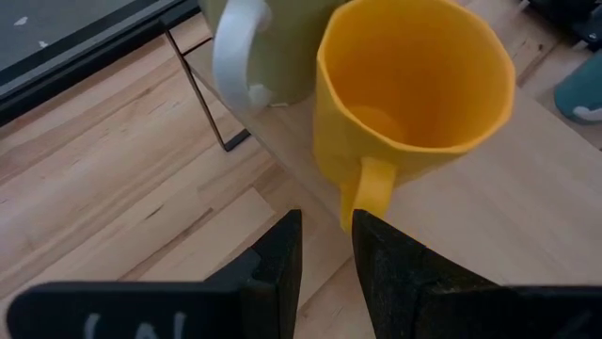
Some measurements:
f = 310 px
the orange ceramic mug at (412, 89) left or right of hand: Right.
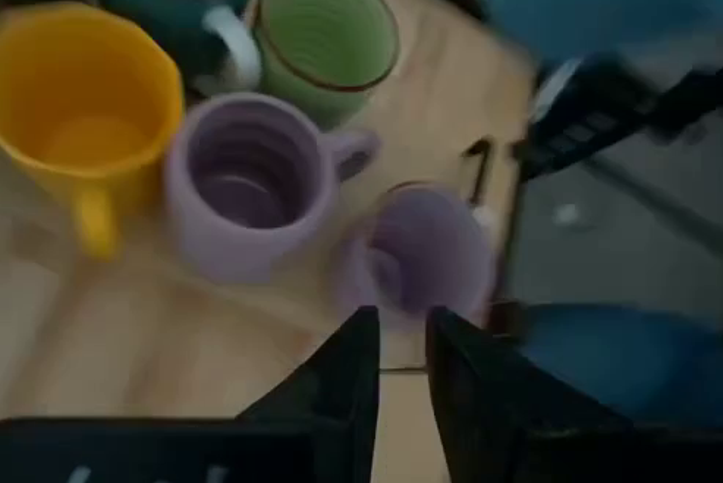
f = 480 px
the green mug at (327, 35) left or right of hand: Left.
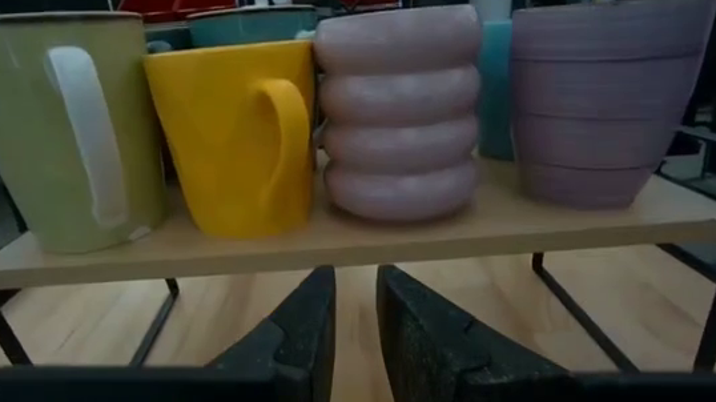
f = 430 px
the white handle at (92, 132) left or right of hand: Left.
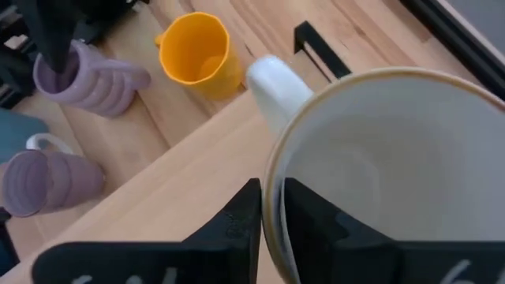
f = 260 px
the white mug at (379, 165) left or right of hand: Right.
